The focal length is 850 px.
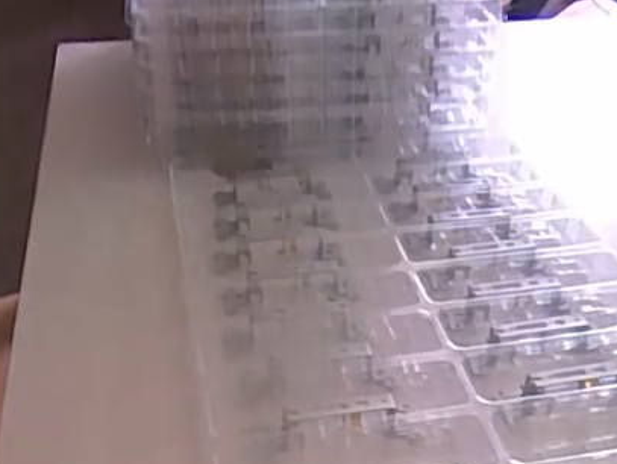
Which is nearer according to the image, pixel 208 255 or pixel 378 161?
pixel 208 255

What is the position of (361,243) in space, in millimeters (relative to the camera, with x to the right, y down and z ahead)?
(45, 10, 721)

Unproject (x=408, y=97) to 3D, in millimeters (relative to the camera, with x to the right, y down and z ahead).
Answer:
(100, -134, 856)

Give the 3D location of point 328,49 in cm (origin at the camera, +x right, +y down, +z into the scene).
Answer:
(1.8, -16.8, 79.4)

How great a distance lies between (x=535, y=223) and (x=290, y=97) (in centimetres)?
25.8

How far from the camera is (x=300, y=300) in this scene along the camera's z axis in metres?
0.645

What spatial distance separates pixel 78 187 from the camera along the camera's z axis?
762 mm

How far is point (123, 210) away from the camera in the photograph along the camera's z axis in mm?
758

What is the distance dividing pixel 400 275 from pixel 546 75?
2.462ft

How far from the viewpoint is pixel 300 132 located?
836 mm

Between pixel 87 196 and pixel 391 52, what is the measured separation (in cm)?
32.0

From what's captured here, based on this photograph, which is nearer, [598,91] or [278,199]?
[278,199]

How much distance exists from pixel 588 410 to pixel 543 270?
0.162 meters

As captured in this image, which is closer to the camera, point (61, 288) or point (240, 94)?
point (61, 288)

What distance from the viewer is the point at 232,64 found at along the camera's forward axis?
0.783m

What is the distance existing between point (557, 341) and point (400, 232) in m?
0.173

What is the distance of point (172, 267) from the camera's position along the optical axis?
68.4 cm

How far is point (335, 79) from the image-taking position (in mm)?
813

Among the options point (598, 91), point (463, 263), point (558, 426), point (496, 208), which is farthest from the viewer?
point (598, 91)

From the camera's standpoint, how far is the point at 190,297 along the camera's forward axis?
66.3cm

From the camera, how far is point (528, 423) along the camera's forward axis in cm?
54.8

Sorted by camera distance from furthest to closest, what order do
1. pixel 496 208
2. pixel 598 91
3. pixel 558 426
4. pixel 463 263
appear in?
pixel 598 91
pixel 496 208
pixel 463 263
pixel 558 426

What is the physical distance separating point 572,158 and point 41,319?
0.919 m
